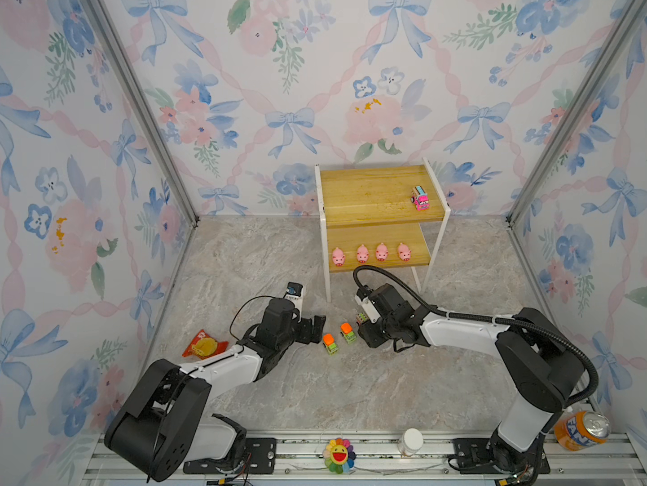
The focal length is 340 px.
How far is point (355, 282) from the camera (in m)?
0.810
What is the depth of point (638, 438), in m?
0.754
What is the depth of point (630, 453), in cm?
77.0
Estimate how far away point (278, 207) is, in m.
1.230
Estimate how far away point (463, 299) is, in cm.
101.6
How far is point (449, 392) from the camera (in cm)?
84.8
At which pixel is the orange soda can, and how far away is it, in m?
(583, 429), 0.694 m
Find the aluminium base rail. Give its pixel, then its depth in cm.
(549, 471), 73.2 cm
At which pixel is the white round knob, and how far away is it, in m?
(411, 441), 0.708 m
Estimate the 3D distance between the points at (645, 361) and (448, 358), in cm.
41.1
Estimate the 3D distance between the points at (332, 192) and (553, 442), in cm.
78.7
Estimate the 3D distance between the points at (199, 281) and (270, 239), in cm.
26.8
